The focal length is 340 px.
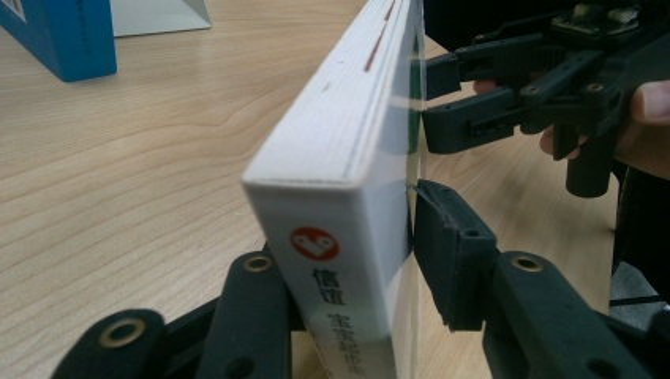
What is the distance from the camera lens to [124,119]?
7.11 inches

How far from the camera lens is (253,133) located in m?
0.210

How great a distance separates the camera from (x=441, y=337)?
6.74 inches

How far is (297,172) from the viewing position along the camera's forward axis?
0.050 meters

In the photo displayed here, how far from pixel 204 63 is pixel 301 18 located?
0.146 meters

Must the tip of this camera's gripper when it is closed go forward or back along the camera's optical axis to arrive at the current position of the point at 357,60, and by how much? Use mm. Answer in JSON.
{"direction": "back", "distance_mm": 34}

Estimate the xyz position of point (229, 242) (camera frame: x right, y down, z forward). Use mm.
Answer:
(-49, 24, 159)

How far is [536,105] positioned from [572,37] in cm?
6.2

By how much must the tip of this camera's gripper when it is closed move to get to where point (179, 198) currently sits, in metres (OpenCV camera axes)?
(-0.084, -0.003, 0.050)

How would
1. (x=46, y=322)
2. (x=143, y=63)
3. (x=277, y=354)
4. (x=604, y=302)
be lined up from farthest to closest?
(x=604, y=302) → (x=143, y=63) → (x=46, y=322) → (x=277, y=354)

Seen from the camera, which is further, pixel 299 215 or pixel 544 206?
pixel 544 206

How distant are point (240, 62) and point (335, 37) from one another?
0.425 feet

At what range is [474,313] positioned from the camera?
3.05 inches

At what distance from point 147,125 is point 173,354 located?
15.7 cm

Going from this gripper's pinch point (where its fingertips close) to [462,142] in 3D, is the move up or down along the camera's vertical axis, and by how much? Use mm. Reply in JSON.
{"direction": "up", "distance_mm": 29}

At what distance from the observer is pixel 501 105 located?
154 millimetres

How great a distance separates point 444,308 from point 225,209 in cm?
12.1

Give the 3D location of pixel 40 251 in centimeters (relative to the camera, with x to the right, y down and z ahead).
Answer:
(-11.1, 2.3, 12.8)

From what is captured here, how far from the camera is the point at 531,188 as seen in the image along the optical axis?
296mm

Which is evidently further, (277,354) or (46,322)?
(46,322)

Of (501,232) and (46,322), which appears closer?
(46,322)

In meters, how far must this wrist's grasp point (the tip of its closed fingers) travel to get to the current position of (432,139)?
0.066

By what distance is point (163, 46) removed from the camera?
230 mm

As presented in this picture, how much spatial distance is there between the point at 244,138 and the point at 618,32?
0.646 feet

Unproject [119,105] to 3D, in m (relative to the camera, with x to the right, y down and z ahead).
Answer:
(-0.117, -0.046, 0.185)

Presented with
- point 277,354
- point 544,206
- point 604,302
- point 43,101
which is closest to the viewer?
point 277,354

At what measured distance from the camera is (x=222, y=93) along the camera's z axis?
222 millimetres
